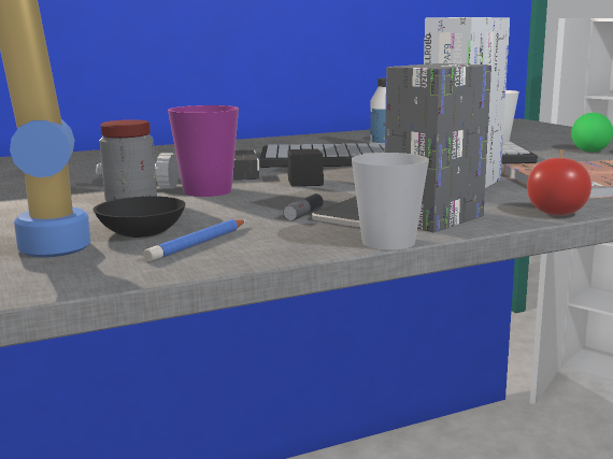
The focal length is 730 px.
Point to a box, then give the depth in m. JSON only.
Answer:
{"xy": [442, 134], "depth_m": 0.746}

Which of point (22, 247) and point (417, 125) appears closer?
point (22, 247)

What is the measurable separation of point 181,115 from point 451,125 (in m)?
0.344

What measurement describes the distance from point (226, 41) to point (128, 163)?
570 millimetres

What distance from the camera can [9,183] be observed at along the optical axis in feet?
3.429

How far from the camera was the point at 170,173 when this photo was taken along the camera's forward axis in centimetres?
97.8

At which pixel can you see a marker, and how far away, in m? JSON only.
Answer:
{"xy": [190, 240], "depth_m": 0.721}

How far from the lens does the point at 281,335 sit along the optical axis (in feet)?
5.167

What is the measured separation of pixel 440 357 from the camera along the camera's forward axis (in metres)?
1.774

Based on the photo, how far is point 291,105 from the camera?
145.9 cm

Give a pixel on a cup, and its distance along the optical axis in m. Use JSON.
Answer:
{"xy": [204, 147], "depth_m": 0.920}

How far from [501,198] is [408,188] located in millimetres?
272

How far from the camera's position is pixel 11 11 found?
0.651m

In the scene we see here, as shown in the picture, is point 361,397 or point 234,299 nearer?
point 234,299

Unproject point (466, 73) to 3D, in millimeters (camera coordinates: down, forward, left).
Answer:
(-161, 755, -165)

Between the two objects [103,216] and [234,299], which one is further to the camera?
[103,216]

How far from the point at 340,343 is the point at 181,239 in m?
0.982

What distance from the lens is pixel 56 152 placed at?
68.2 cm

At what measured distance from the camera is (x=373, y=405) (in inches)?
67.89

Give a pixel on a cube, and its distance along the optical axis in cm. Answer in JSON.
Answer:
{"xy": [305, 167], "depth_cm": 99.2}

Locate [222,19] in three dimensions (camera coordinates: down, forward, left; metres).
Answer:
(-0.388, 1.361, 0.156)
